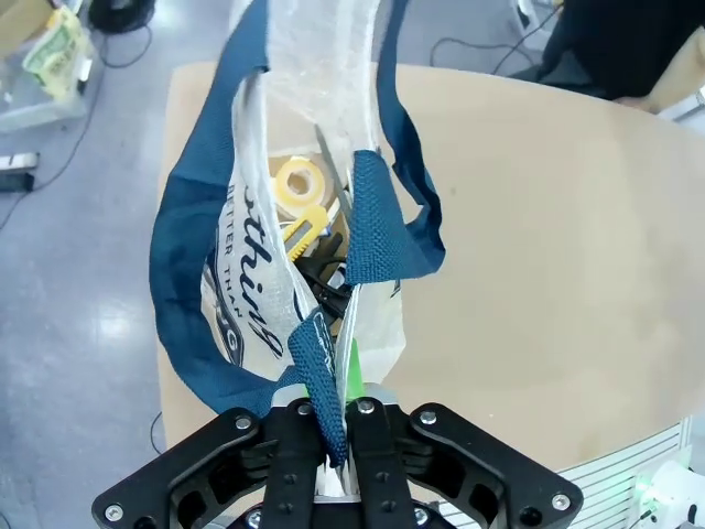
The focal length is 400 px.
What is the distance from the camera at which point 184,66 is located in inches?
18.90

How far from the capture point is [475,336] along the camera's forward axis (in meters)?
0.496

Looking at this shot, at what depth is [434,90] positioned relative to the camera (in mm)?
522

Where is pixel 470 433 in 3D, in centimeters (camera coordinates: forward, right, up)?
(9.9, 3.4, -4.4)

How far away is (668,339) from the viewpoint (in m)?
0.551

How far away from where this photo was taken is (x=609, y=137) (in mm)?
564

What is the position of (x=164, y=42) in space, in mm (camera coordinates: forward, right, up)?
(1410, -776, 998)

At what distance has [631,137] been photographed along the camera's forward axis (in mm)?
574

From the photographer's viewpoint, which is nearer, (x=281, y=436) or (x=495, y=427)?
(x=281, y=436)

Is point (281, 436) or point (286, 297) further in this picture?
point (286, 297)

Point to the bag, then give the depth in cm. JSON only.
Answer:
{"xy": [259, 277], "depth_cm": 14.5}

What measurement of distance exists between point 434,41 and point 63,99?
156.9 cm

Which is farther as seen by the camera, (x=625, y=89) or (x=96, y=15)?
(x=96, y=15)

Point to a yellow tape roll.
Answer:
(294,183)

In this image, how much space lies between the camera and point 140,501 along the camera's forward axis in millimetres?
73

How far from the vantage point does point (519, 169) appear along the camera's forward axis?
0.530 metres

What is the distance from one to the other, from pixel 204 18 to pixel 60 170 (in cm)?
90.4

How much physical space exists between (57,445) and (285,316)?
1.717 m

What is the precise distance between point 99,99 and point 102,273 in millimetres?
747
